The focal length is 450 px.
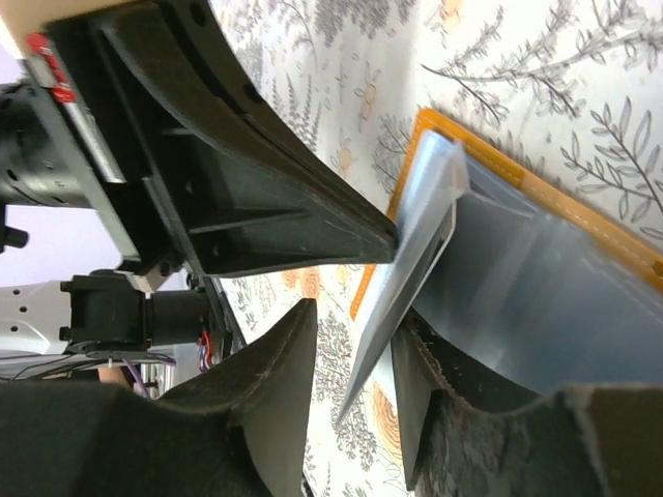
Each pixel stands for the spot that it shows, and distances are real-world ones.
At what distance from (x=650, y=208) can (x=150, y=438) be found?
0.110 meters

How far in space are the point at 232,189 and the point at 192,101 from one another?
36 millimetres

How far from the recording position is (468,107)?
0.499 ft

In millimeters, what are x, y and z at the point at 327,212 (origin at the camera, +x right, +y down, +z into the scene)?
(-1, -13, 166)

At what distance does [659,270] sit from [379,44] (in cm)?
15.7

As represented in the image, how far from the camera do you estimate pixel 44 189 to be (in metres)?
0.190

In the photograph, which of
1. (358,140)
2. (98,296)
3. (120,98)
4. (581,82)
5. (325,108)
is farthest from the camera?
(98,296)

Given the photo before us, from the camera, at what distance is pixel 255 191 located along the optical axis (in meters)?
0.169

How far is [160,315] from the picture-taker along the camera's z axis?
49.4cm

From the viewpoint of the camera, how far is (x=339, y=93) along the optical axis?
9.59 inches

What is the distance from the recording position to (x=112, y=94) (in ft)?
0.487

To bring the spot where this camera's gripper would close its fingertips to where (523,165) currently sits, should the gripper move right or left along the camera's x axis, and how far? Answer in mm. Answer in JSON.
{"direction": "right", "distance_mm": 50}

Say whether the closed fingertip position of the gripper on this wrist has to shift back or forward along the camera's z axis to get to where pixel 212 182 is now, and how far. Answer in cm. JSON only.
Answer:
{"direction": "forward", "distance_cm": 2.5}

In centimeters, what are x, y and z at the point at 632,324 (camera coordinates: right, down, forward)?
(7.1, 1.8, 10.0)

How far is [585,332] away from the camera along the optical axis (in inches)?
4.40

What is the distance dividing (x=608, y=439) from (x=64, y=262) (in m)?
0.843

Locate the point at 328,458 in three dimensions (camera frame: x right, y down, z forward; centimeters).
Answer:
(-0.1, 11.7, 24.9)

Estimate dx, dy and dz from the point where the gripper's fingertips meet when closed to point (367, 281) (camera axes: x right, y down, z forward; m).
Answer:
(0.010, -0.005, 0.063)

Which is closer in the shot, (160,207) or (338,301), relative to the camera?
(160,207)

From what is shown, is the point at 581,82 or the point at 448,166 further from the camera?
the point at 448,166

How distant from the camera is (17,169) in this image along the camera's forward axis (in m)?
0.188

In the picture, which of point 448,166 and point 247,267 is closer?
point 448,166

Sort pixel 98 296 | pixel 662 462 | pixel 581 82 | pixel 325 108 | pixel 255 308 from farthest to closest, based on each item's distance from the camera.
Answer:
pixel 98 296, pixel 255 308, pixel 325 108, pixel 581 82, pixel 662 462

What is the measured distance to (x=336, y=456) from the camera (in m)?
0.241

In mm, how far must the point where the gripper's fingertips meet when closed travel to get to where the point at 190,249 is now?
72

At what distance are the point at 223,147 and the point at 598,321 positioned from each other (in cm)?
12.3
